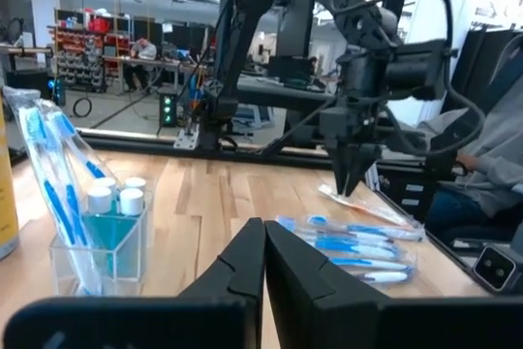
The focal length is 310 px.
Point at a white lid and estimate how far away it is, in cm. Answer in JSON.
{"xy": [100, 201], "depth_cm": 31.4}
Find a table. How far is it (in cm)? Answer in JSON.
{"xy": [436, 268], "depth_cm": 43.4}
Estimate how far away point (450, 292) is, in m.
0.383
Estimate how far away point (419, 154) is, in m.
0.415
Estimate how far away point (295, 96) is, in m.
1.098
